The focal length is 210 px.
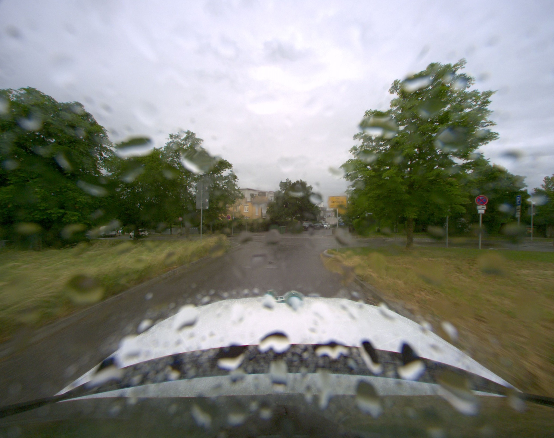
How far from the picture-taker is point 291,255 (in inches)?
379

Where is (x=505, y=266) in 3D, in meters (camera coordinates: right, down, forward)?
(7.18, 1.54, 6.64)

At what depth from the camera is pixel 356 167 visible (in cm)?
1072

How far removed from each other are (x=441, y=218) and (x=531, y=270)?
21.7 metres

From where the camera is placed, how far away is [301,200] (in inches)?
1342

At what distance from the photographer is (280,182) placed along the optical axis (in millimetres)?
37679

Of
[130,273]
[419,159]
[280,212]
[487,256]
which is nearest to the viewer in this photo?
[130,273]

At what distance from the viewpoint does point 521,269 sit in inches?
247

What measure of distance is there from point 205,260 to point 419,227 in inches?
1198

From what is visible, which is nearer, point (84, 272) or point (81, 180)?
point (84, 272)

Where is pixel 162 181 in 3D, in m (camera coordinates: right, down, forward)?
(-11.23, -3.44, 19.71)

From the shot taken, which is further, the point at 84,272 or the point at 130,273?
the point at 130,273

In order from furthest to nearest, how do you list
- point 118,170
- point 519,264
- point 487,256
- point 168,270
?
point 118,170 → point 487,256 → point 519,264 → point 168,270

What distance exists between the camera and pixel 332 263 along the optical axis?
7.11 m

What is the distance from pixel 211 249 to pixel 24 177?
13067 mm

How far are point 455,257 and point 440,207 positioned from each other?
11.7ft

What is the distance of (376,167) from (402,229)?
61.0 feet

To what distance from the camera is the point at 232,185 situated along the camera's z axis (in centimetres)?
1892

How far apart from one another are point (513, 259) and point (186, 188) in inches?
774

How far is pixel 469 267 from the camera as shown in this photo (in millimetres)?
6510

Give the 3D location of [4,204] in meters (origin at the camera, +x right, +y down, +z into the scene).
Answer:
(-14.80, -0.67, 11.11)

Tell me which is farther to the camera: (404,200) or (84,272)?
(404,200)

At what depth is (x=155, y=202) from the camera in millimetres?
22001
